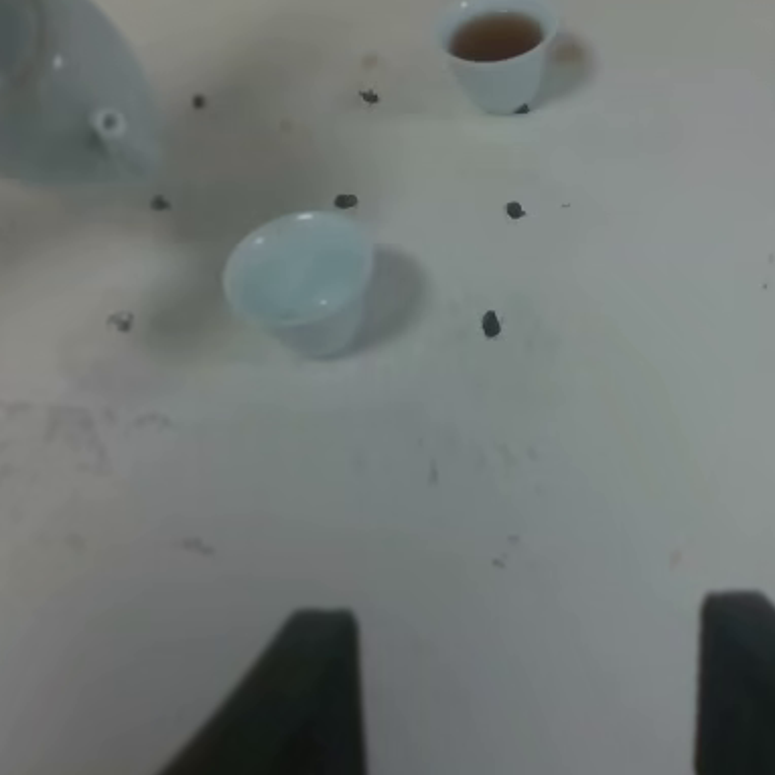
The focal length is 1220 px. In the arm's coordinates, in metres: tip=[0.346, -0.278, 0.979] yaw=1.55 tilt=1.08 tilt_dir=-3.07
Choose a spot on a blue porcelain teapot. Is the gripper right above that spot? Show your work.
Blue porcelain teapot: at (19, 88)
Where the gripper would land: below the picture
Error right in the picture ≈ -0.179 m
Error up in the picture ≈ 0.275 m
Picture right, in the arm's axes = (cos(yaw), sin(yaw)) = (cos(1.55), sin(1.55)) = (0.021, 1.000)
Picture up, in the arm's axes = (-sin(yaw), cos(yaw)) = (-1.000, 0.021)
Move = error right × picture right + error up × picture up = -0.179 × (0.021, 1.000) + 0.275 × (-1.000, 0.021) = (-0.279, -0.173) m
Target = tip + move = (0.346, -0.278) + (-0.279, -0.173) = (0.067, -0.451) m
Length of the move = √((-0.279)² + (-0.173)²) = 0.328 m
Lined up (within 0.02 m)? 0.328 ≥ 0.02, so no
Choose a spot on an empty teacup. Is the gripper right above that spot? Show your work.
Empty teacup: at (297, 274)
Where the gripper would land: below the picture
Error right in the picture ≈ -0.115 m
Error up in the picture ≈ 0.279 m
Picture right, in the arm's axes = (cos(yaw), sin(yaw)) = (cos(1.55), sin(1.55)) = (0.021, 1.000)
Picture up, in the arm's axes = (-sin(yaw), cos(yaw)) = (-1.000, 0.021)
Move = error right × picture right + error up × picture up = -0.115 × (0.021, 1.000) + 0.279 × (-1.000, 0.021) = (-0.281, -0.109) m
Target = tip + move = (0.346, -0.278) + (-0.281, -0.109) = (0.065, -0.387) m
Length of the move = √((-0.281)² + (-0.109)²) = 0.301 m
Lined up (within 0.02 m)? 0.301 ≥ 0.02, so no
